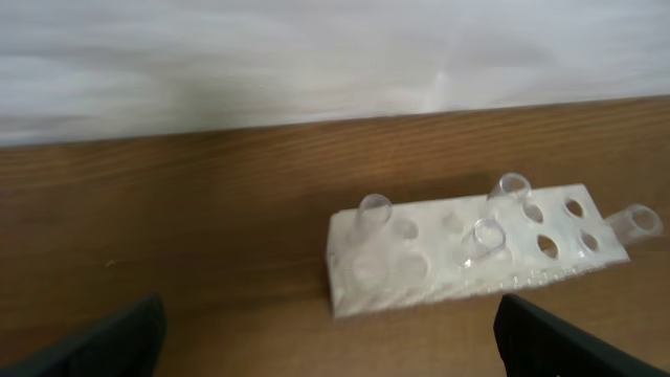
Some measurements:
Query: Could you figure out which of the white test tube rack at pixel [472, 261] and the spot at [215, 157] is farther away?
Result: spot at [215, 157]
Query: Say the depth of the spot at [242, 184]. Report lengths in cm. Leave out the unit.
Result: 32.4
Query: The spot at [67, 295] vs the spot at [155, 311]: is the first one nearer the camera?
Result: no
